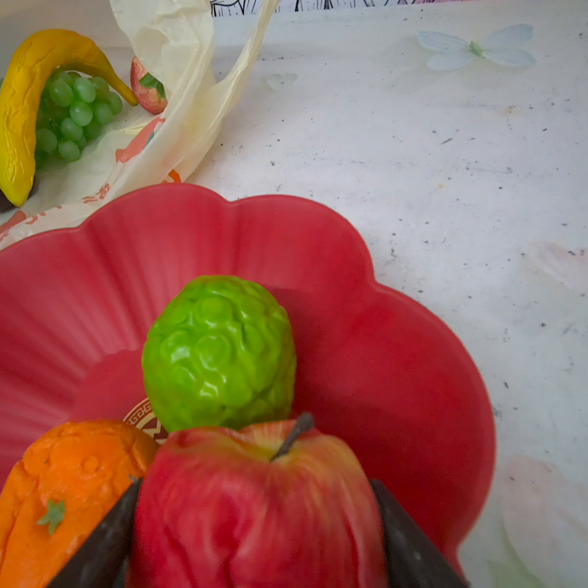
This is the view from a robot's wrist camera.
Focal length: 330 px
(1) Seen from the camera, does the yellow banana near x=18, y=112 have to move closer or farther to get over to the red apple near x=254, y=509?
Solution: Closer
(2) Horizontal direction for moving the red apple near x=254, y=509 to the yellow banana near x=18, y=112? (left/right)
Solution: Left
(3) in the photo, does the yellow banana near x=18, y=112 have to go down or up to get to the red apple near x=254, y=509?
Solution: Down
